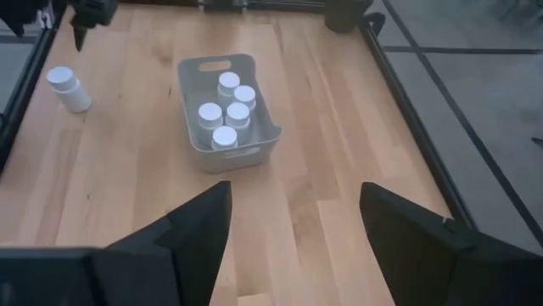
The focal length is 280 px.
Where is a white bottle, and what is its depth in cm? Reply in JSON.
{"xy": [63, 80], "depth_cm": 42.3}
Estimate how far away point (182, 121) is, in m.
0.50
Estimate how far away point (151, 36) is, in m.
0.61
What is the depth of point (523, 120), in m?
1.98
